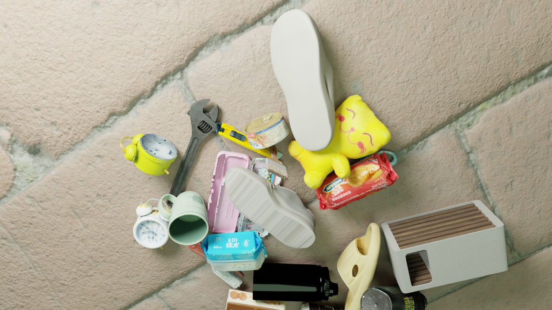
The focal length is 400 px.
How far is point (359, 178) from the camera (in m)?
0.80
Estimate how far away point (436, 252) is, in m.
0.83
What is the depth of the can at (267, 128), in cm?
80.4
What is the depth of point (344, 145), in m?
0.77
